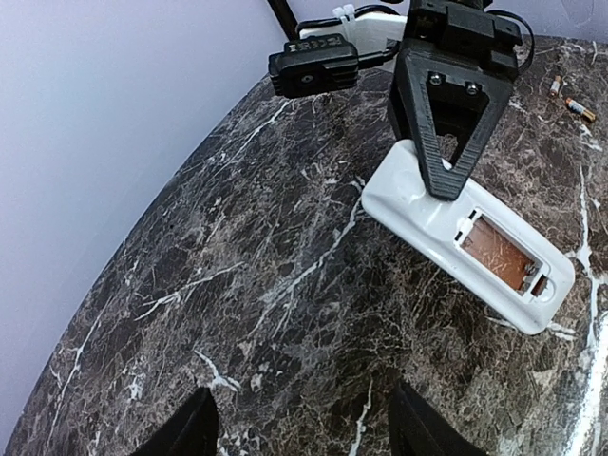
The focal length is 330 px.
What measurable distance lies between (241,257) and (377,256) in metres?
0.150

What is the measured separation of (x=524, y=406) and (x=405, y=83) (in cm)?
21.5

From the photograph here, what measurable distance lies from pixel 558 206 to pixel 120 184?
61.3 cm

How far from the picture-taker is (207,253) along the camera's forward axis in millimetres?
382

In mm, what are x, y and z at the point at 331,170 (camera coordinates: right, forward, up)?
(41, 373, 68)

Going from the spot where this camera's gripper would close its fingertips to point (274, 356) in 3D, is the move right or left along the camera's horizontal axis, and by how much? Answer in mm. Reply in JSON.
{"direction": "left", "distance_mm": 21}

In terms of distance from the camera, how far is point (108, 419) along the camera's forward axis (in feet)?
0.955

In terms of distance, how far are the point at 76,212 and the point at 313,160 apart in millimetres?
396

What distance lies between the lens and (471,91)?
145 millimetres

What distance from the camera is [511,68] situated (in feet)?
0.437

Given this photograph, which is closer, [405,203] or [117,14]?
[405,203]

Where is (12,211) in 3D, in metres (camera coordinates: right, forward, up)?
(-0.440, 0.373, 0.028)

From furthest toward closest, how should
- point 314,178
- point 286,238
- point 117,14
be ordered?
1. point 117,14
2. point 314,178
3. point 286,238

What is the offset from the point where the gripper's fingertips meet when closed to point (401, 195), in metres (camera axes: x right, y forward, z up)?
(0.052, 0.069, 0.071)

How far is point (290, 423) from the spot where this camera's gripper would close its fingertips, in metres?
0.161

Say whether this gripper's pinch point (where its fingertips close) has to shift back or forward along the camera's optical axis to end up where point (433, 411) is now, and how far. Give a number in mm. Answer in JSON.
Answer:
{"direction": "back", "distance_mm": 23}

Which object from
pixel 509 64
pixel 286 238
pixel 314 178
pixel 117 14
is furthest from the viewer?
pixel 117 14

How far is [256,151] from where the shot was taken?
0.470 metres

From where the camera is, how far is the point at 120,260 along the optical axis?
1.540 feet

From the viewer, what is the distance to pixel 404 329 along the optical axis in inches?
9.06

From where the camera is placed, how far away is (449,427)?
0.203 feet

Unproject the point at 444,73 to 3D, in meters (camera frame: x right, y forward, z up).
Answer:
(0.078, 0.146, 0.082)

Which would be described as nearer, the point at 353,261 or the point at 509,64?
the point at 509,64

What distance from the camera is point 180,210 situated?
0.470 m

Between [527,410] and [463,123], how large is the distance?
0.191 m

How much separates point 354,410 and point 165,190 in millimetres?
464
